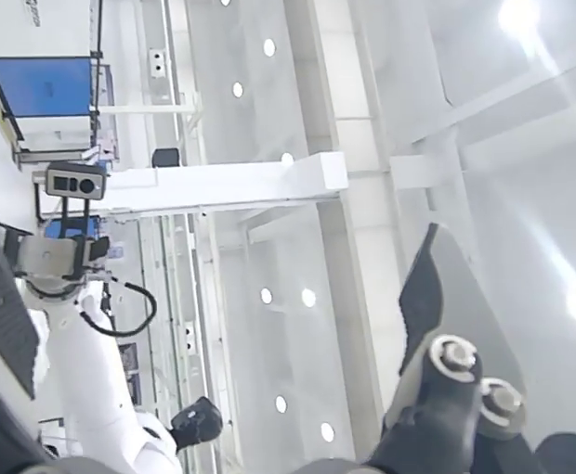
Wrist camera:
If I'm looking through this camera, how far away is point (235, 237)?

9.202 meters

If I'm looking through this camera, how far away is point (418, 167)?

7.001 meters

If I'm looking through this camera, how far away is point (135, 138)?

8.151 meters

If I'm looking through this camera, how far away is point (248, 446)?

8.808 meters

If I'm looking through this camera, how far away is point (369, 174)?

7.509 meters

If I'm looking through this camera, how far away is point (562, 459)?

0.565 meters

